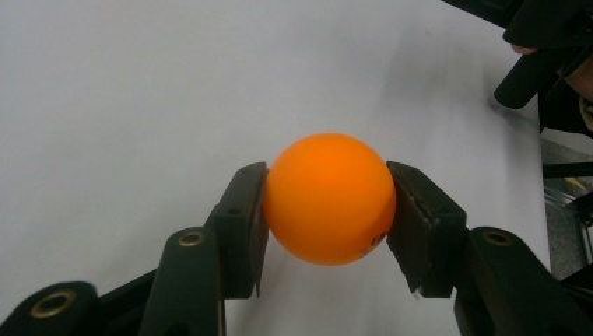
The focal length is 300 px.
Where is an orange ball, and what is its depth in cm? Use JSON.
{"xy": [330, 189], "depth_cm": 7.1}
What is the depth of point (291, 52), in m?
0.233
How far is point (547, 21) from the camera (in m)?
0.109
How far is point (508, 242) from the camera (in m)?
0.062
